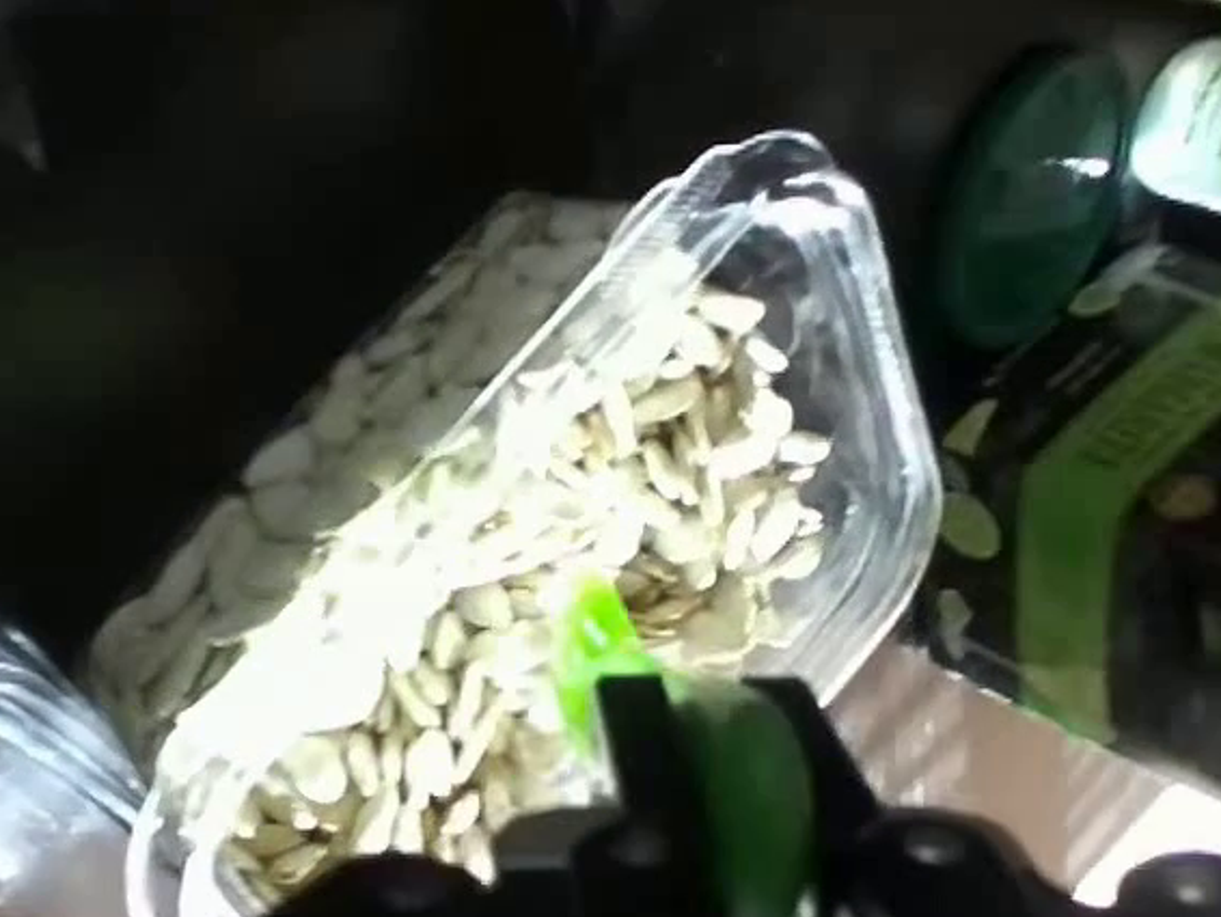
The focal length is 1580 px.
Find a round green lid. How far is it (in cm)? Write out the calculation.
Pixel: (1030, 214)
Opposite edges: (1004, 351), (1061, 52)
Size in the image = √((1061 − 1004)² + (351 − 52)²) = 304 px
Actual size ≈ 8.6 cm
Depth = focal length × actual size / size in the image = 1580 × 8.6 / 304 = 44.7 cm
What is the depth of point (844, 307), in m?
0.311
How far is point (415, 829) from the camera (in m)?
0.325
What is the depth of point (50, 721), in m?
0.309
